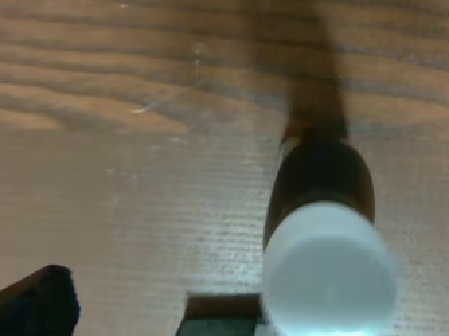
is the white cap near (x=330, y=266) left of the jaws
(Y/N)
N
